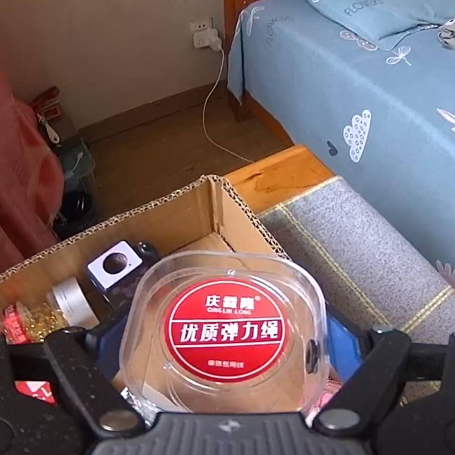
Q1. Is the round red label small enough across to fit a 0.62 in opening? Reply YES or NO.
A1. NO

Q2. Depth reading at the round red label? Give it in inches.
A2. ~4.7 in

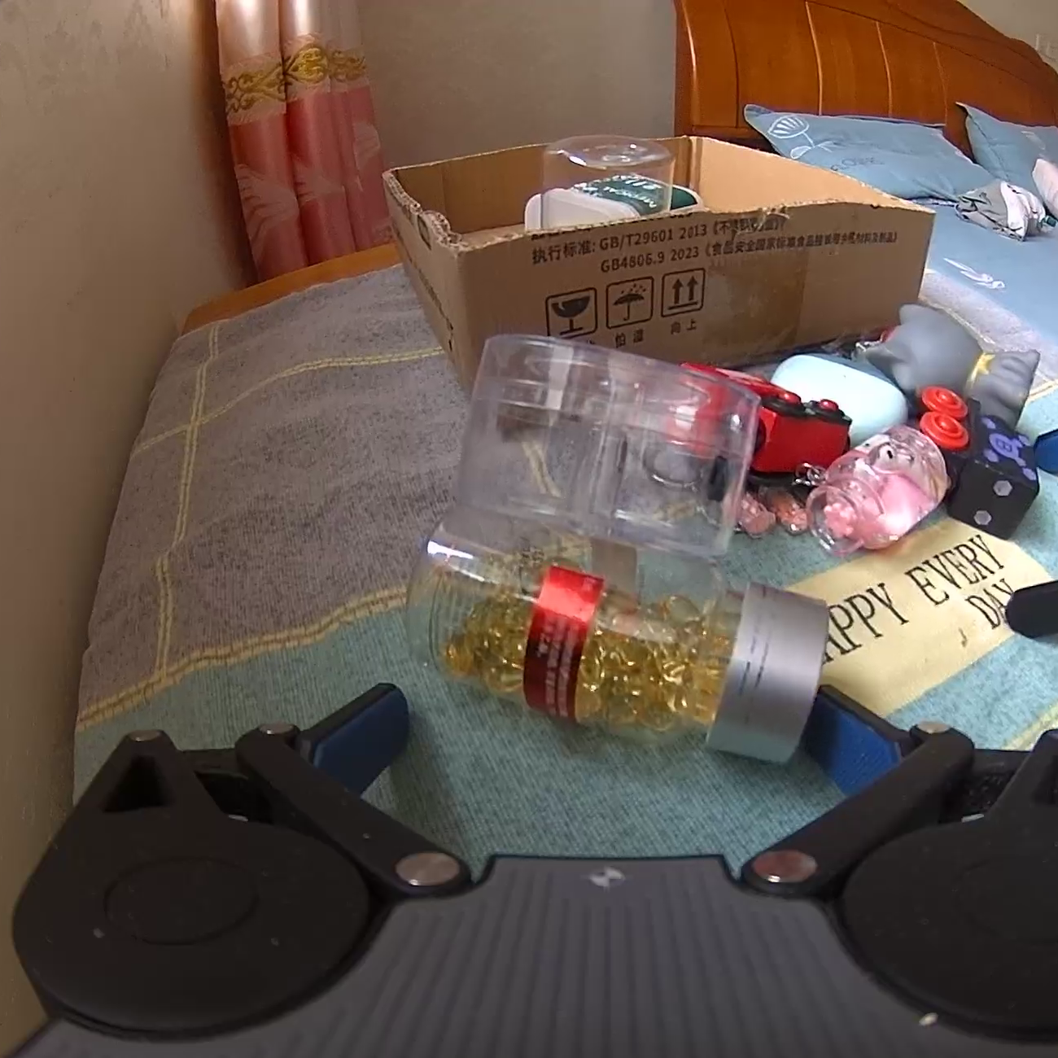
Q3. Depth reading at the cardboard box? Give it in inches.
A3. ~9.1 in

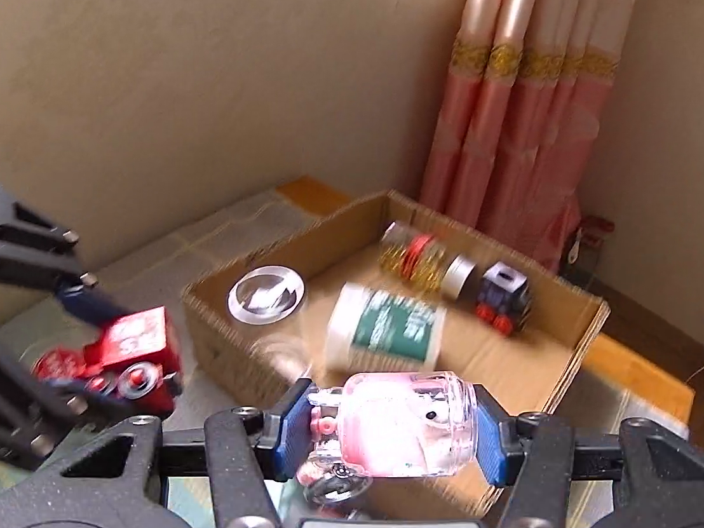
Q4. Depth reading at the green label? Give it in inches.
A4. ~13.7 in

